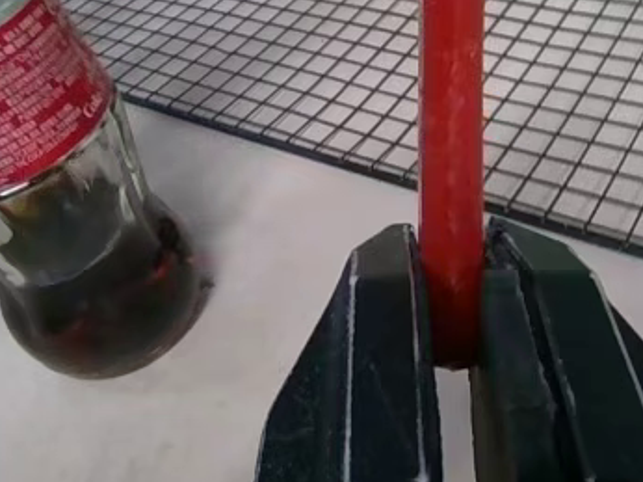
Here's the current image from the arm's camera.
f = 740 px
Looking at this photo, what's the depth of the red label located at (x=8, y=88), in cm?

roughly 16.7 cm

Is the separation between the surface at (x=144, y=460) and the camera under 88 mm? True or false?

false

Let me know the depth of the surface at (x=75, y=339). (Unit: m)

roughly 0.213 m

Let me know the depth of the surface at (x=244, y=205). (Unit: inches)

roughly 10.4 in

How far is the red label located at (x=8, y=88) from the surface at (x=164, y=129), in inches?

roughly 5.4 in

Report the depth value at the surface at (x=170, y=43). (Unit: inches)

roughly 13.6 in

